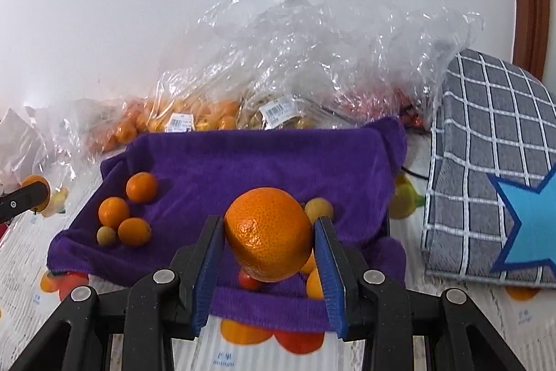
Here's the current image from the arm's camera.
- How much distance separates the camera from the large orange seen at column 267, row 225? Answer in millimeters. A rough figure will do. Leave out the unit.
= 109
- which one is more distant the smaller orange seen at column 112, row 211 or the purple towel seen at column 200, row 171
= purple towel
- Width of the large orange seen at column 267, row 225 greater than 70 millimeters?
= No.
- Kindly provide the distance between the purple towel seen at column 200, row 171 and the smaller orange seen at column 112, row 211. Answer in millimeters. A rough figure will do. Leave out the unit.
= 125
